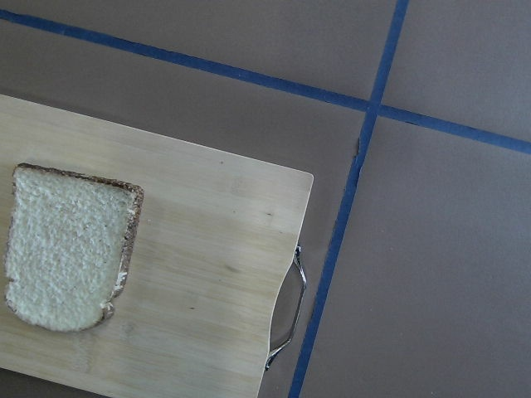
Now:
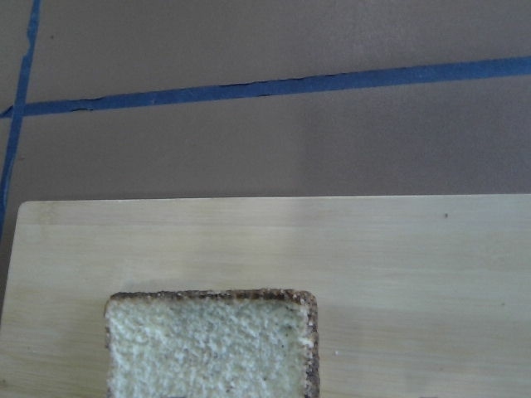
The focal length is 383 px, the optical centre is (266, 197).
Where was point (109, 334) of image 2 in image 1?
[14, 186]
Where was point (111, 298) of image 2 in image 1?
[18, 166]
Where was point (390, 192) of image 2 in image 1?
[202, 141]
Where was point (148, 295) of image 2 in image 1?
[43, 169]
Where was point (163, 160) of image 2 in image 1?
[65, 80]
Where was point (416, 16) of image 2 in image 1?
[248, 34]
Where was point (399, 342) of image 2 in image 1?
[181, 221]
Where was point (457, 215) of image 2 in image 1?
[229, 164]
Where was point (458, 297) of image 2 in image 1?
[216, 205]
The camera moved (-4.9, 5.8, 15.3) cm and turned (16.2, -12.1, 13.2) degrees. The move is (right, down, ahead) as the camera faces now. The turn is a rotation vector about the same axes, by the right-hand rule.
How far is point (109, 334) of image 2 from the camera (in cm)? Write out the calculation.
In image 1: (14, 186)
Lens distortion: small
Without the rotation = (14, 186) rotated by (-16.2, 12.1, -13.2) degrees = (123, 338)
Parallax in x = 123 - 109 = 14 px
Pixels from centre = 123 - 266 = -143 px
Depth = (focal length · move right - pixels from centre · move ahead) / parallax = (383 · (-4.9) - (-143) · 15.3) / 14 = (-1876.7 - (-2187.9)) / 14 = 311.2 / 14 = 22.2 cm
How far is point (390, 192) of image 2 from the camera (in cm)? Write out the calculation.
In image 1: (202, 141)
Lens distortion: small
Without the rotation = (202, 141) rotated by (-16.2, 12.1, -13.2) degrees = (285, 256)
Parallax in x = 285 - 390 = -105 px
Pixels from centre = 285 - 266 = 19 px
Depth = (focal length · move right - pixels from centre · move ahead) / parallax = (383 · (-4.9) - 19 · 15.3) / (-105) = (-1876.7 - 290.7) / (-105) = -2167.4 / (-105) = 20.6 cm
